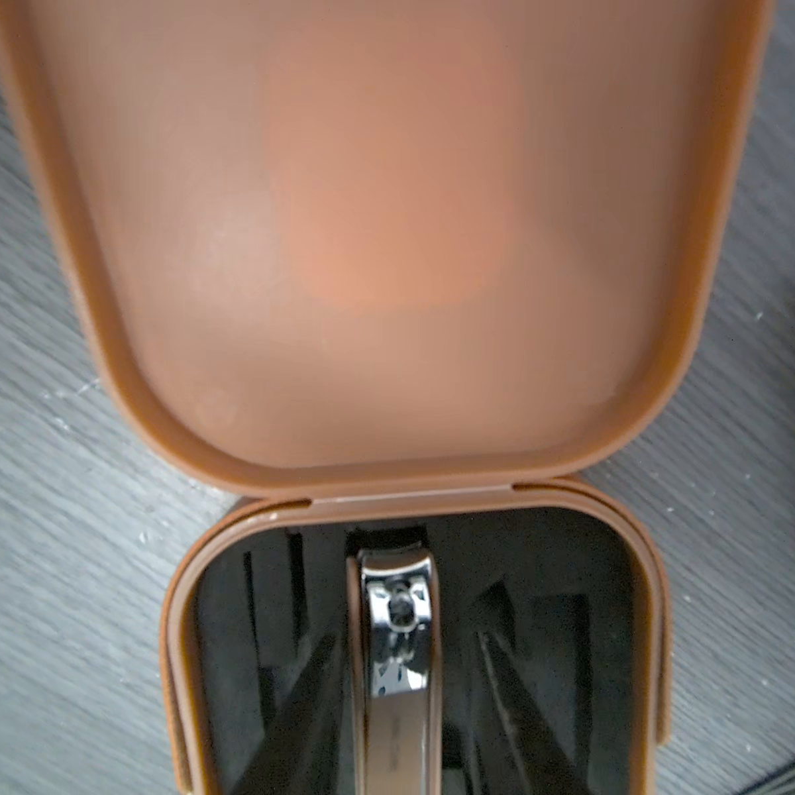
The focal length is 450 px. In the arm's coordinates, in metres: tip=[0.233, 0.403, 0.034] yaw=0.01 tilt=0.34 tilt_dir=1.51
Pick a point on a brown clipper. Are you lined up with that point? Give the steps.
Brown clipper: pixel (397, 654)
Spot straight below the gripper: (426, 653)
Offset right in the image: about -0.006 m
Offset up in the image: about 0.010 m
Image right, in the arm's axes = (cos(yaw), sin(yaw)) = (cos(0.01), sin(0.01)) = (1.000, 0.010)
Image up, in the arm's axes = (-sin(yaw), cos(yaw)) = (-0.010, 1.000)
Move = offset right * image right + offset up * image up = -0.006 * (1.000, 0.010) + 0.010 * (-0.010, 1.000) = (-0.006, 0.010) m
New position = tip + move = (0.233, 0.403) + (-0.006, 0.010) = (0.227, 0.413) m
Length of the move = sqrt((-0.006)^2 + 0.010^2) = 0.012 m
Lined up (within 0.02 m)? 0.012 < 0.02, so yes
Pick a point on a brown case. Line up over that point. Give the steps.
Brown case: pixel (387, 240)
Spot straight below the gripper: (426, 653)
Offset right in the image: about -0.007 m
Offset up in the image: about 0.077 m
Image right, in the arm's axes = (cos(yaw), sin(yaw)) = (cos(0.01), sin(0.01)) = (1.000, 0.010)
Image up, in the arm's axes = (-sin(yaw), cos(yaw)) = (-0.010, 1.000)
Move = offset right * image right + offset up * image up = -0.007 * (1.000, 0.010) + 0.077 * (-0.010, 1.000) = (-0.008, 0.077) m
New position = tip + move = (0.233, 0.403) + (-0.008, 0.077) = (0.225, 0.480) m
Length of the move = sqrt((-0.008)^2 + 0.077^2) = 0.077 m
Lined up before the move (within 0.02 m)? 0.077 >= 0.02, so no
